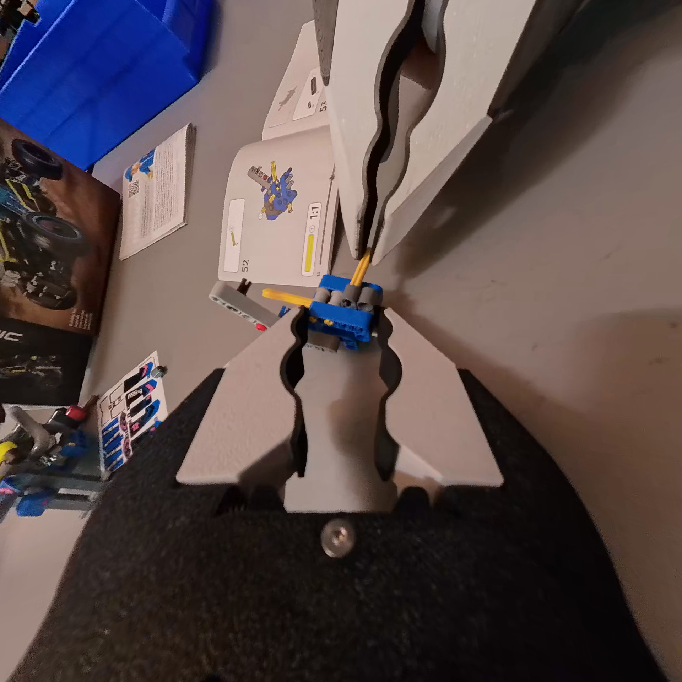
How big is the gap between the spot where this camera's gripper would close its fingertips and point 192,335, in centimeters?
14.0

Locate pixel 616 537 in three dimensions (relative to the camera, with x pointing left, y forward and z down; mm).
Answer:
(-94, 98, 67)

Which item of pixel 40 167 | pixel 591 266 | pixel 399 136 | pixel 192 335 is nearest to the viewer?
pixel 591 266

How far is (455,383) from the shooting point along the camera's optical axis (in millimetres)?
89

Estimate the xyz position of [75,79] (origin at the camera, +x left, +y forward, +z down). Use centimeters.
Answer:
(30.3, 32.6, -29.8)

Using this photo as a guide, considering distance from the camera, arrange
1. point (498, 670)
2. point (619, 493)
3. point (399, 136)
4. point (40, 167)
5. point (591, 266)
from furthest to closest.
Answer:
point (40, 167), point (399, 136), point (591, 266), point (619, 493), point (498, 670)

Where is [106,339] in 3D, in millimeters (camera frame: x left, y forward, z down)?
(233, 284, -1)

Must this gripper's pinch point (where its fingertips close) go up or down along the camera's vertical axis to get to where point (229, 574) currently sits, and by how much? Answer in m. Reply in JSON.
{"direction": "down", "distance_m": 0.052}

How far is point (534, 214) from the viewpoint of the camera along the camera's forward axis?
0.14 metres

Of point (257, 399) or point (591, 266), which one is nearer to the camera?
point (257, 399)

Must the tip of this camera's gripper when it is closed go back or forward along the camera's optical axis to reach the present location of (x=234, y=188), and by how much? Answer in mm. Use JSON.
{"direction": "forward", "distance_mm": 69}

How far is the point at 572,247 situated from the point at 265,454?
15.0cm

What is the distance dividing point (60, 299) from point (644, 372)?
1.360ft

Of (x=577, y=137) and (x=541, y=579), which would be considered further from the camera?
(x=577, y=137)

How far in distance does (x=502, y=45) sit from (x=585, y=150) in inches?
3.13

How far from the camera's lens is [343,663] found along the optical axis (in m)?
0.04

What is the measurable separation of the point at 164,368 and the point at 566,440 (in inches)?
10.18

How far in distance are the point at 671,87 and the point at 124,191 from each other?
0.45 meters

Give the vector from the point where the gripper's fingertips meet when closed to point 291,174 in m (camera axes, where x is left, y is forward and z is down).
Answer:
(0.034, 0.044, -0.100)

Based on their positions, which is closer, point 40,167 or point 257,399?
point 257,399

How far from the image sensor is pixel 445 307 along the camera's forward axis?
145mm

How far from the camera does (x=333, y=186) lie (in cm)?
17.9

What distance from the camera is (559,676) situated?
37 mm

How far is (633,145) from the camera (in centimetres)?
12.6

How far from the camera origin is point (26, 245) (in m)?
0.26

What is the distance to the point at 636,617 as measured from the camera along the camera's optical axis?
0.09m

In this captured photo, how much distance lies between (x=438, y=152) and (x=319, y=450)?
0.475 feet
